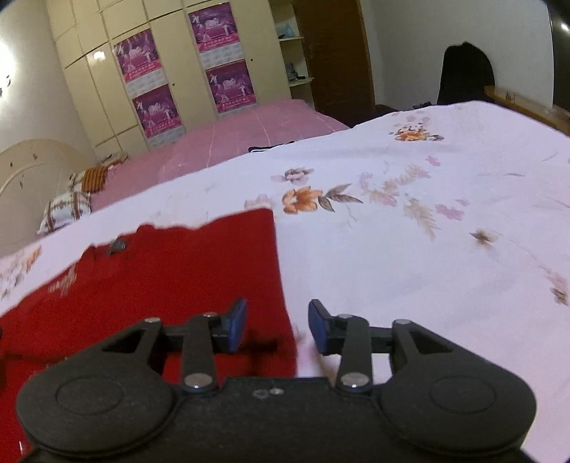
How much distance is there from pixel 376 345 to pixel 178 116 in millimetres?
2727

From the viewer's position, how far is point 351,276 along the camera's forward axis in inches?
8.82

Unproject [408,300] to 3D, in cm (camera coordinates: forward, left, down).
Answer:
(19.0, -10.2, 4.6)

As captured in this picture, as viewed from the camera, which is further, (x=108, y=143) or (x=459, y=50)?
(x=108, y=143)

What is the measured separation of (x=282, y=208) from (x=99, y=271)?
0.867 ft

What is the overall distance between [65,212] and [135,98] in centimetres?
151.2

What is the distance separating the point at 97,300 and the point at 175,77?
253.1 centimetres

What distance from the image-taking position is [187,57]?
191.8 cm

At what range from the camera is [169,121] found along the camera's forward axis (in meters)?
2.268

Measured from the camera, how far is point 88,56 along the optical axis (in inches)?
61.66

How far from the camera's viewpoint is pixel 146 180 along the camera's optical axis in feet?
4.556

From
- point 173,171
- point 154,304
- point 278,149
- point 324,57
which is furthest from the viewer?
point 324,57

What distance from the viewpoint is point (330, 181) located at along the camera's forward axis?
347 mm

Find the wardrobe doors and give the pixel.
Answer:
(93,94)

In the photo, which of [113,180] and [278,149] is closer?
[278,149]

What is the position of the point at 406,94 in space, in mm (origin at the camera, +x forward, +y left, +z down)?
(2475, -1469, -1710)

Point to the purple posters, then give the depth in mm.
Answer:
[228, 86], 2202 mm

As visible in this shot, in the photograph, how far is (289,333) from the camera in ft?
0.599

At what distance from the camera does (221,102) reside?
2292 millimetres
